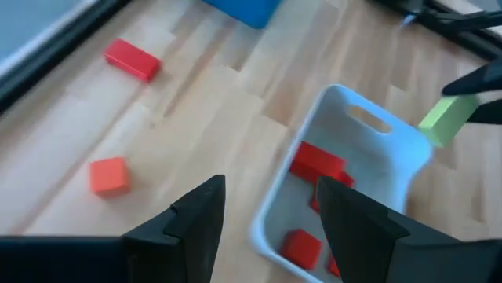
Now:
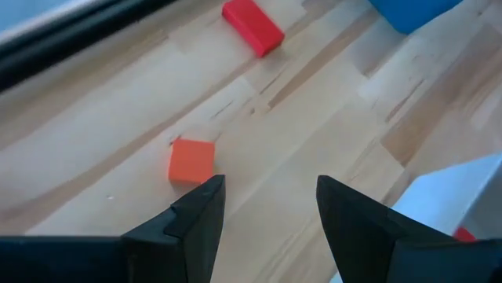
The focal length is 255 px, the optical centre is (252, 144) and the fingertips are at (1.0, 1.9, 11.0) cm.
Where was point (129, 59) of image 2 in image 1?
[38, 117]
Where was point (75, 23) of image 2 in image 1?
out of view
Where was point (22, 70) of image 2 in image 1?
out of view
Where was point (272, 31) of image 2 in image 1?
[150, 61]
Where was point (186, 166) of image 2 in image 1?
[105, 179]
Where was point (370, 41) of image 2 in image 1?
[233, 43]
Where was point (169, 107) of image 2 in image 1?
[82, 142]
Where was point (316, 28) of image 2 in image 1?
[187, 47]
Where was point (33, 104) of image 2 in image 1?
out of view
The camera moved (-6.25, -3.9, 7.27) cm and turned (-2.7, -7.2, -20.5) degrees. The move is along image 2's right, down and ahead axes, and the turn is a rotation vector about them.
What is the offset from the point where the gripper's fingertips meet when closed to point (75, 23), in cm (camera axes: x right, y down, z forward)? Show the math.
Same point in image 1: out of view, so can't triangulate
Depth ≈ 20.4 cm
Right of the camera ≈ -14.4 cm
Down from the camera ≈ -9.7 cm
Offset = (right, down, depth) - fingertips = (-14.4, -9.7, 20.4) - (1.0, 1.9, 11.0) = (-15.4, -11.6, 9.4) cm
Would the fingertips close on that exact spot? no
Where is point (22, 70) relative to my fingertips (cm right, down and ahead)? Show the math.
Same point in image 1: out of view, so can't triangulate
Depth ≈ 19.1 cm
Right of the camera ≈ -17.5 cm
Down from the camera ≈ -5.6 cm
Offset = (right, down, depth) - fingertips = (-17.5, -5.6, 19.1) - (1.0, 1.9, 11.0) = (-18.5, -7.5, 8.1) cm
Would the fingertips close on that exact spot? no
